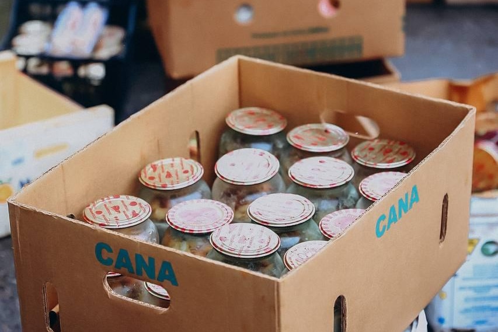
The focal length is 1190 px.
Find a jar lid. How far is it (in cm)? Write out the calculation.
Position in the image: (245, 240)
Edge pixels: (209, 238), (279, 242)
Size in pixels = √((279 - 209)² + (242 - 238)²) = 70 px
Real size ≈ 9.1 cm
Depth = focal length · real size / size in pixels = 1190 · 9.1 / 70 = 154.7 cm
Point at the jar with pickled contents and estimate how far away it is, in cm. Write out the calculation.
Position in the image: (127, 225)
Edge pixels: (118, 196), (134, 299)
Size in pixels = √((134 - 118)² + (299 - 196)²) = 104 px
Real size ≈ 14.4 cm
Depth = focal length · real size / size in pixels = 1190 · 14.4 / 104 = 164.8 cm
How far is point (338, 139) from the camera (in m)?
1.88
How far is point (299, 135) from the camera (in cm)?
188.3
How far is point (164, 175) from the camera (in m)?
1.77
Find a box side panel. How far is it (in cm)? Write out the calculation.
Position in the image: (112, 314)
Edge pixels: (16, 258), (273, 311)
Size in pixels = √((273 - 16)² + (311 - 258)²) = 262 px
Real size ≈ 32.7 cm
Depth = focal length · real size / size in pixels = 1190 · 32.7 / 262 = 148.5 cm
